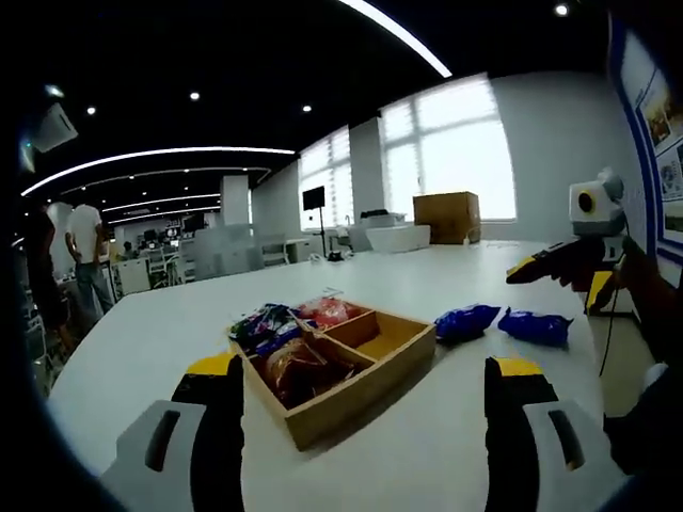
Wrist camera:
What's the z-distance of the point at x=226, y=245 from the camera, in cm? The depth is 120 cm.
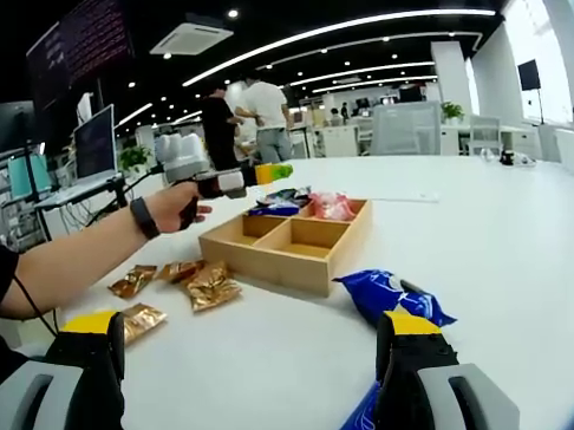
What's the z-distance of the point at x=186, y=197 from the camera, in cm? The depth is 34 cm.
